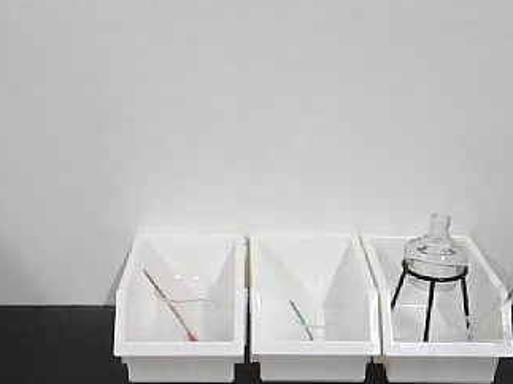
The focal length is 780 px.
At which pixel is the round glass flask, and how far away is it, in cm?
(437, 262), 96.7 cm
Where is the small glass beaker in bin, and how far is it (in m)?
(188, 289), 1.115 m
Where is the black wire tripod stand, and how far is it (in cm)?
(462, 276), 105.0 cm
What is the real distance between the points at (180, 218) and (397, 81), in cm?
34.7
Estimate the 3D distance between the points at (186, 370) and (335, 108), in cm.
39.8
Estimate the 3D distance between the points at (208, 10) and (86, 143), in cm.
23.7
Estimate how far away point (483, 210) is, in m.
1.095
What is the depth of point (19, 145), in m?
1.054
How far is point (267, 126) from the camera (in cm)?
104.3
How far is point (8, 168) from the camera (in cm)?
106.4
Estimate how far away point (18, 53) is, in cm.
101.0
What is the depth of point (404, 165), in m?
1.064
